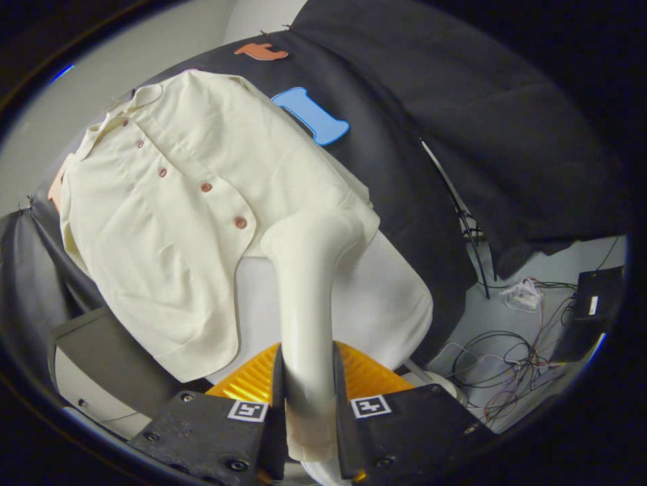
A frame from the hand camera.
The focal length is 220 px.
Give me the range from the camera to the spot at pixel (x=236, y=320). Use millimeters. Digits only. 236
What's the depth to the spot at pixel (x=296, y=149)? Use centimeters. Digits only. 26.0
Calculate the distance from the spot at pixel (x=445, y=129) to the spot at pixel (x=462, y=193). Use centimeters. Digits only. 32.6
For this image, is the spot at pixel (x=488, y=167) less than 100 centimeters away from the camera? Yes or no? Yes
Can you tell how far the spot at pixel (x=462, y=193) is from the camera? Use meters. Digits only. 0.805
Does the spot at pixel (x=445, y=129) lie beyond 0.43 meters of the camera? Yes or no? Yes
